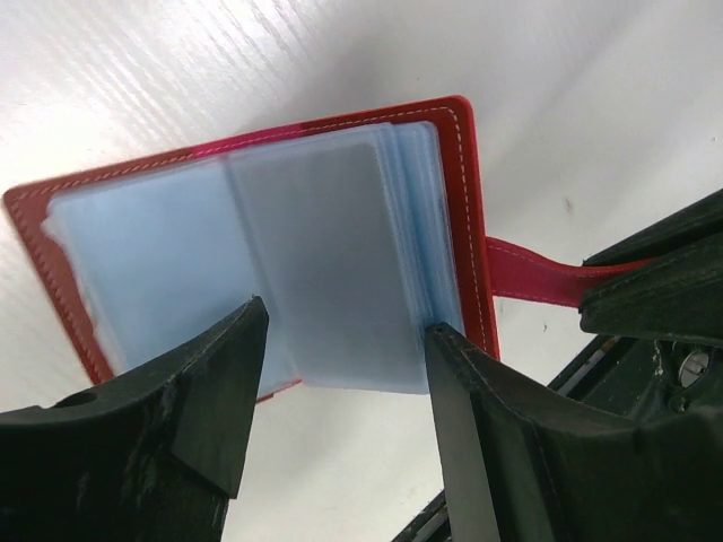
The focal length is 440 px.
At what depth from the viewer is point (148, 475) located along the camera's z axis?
70mm

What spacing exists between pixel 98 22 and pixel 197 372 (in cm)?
11.3

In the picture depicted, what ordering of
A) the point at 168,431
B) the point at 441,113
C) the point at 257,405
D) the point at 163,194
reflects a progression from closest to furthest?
the point at 168,431 → the point at 441,113 → the point at 163,194 → the point at 257,405

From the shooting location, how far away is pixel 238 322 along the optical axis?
0.445 feet

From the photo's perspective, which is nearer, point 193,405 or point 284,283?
point 193,405

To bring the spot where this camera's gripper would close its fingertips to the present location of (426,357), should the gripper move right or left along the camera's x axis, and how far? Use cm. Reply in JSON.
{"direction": "right", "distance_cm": 2.7}

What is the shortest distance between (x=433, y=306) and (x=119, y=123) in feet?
0.38

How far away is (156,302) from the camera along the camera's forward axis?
15.0cm

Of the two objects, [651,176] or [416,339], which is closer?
[416,339]

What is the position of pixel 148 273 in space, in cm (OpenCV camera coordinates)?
(-7.2, -0.1, 14.7)

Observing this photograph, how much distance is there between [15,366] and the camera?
0.15 meters

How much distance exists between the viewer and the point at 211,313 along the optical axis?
0.515 ft

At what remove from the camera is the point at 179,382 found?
0.294 ft

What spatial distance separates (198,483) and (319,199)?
0.266ft

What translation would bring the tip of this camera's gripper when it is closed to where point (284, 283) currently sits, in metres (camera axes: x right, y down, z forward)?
(-0.022, -0.016, 0.005)

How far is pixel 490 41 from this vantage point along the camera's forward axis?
0.18 meters

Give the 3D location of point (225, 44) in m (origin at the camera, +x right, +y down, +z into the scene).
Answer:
(-0.046, -0.077, 0.146)

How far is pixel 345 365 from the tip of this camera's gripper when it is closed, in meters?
0.02

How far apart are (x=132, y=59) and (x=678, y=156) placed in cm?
27.4

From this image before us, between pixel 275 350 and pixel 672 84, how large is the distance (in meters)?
0.24

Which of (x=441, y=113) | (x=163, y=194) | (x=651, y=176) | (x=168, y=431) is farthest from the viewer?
(x=651, y=176)

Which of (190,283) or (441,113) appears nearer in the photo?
(441,113)

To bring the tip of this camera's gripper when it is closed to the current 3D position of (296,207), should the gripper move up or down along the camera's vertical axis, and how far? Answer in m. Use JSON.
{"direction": "up", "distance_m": 0.040}

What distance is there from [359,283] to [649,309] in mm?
79

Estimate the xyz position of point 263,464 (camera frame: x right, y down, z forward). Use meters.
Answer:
(-0.045, 0.085, 0.197)

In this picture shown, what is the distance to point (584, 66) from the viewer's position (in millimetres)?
205

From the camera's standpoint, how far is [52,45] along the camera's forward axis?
0.424 feet
